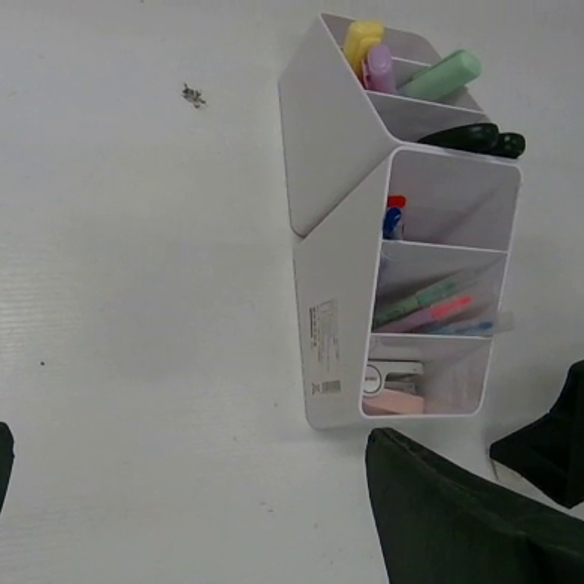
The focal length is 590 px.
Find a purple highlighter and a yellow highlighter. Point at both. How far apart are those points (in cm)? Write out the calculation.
Purple highlighter: pixel (379, 66), depth ≈ 35.6 cm
Yellow highlighter: pixel (361, 29), depth ≈ 36.5 cm
Offset in the image plane ≈ 3.0 cm
Depth offset = 36.5 - 35.6 = 0.9 cm
Total distance = √(offset in the image plane² + depth offset²) = √(3.0² + 0.9²) = 3.1 cm
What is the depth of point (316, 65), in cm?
41.1
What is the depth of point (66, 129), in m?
0.412
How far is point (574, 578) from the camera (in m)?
0.065
